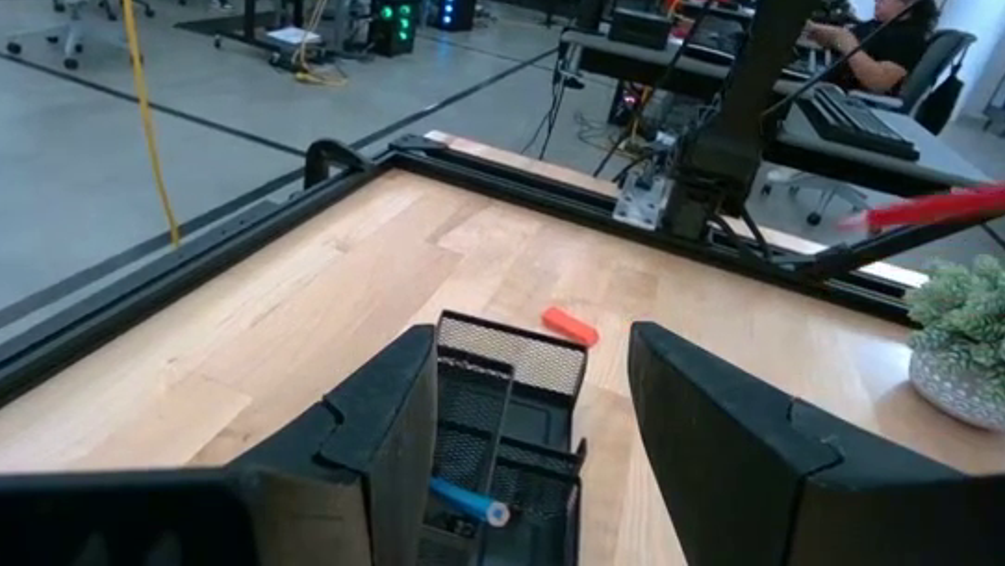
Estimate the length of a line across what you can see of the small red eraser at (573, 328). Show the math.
True size ≈ 5.0 cm
Endpoints: (544, 313), (597, 340)
Size in the image = √((597 − 544)² + (340 − 313)²) = 59 px
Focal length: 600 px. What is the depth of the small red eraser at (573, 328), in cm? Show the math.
Depth = focal length × true size ÷ size in the image = 600 × 5.0 ÷ 59 = 50.8 cm
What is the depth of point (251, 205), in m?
2.349
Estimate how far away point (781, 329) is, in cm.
57.9
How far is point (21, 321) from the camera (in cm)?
156.7
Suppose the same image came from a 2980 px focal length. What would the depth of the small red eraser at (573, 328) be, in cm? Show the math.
Depth = focal length × true size ÷ size in the image = 2980 × 5.0 ÷ 59 = 252.5 cm
